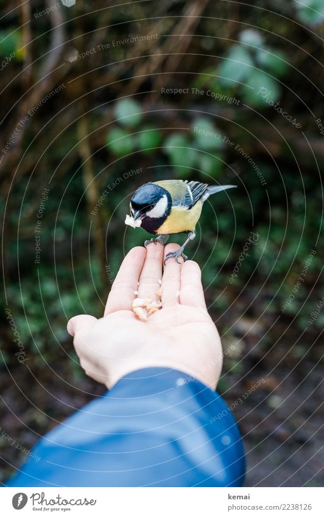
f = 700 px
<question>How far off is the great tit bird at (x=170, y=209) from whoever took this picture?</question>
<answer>69.3 centimeters.</answer>
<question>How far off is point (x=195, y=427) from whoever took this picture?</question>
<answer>59.4 centimeters.</answer>
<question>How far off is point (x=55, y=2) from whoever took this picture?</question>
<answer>95.4 centimeters.</answer>
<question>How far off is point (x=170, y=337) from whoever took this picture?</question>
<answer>66.6 centimeters.</answer>
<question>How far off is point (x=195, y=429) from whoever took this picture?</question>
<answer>59.4 centimeters.</answer>
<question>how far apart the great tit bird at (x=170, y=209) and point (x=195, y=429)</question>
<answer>21.7 centimeters.</answer>
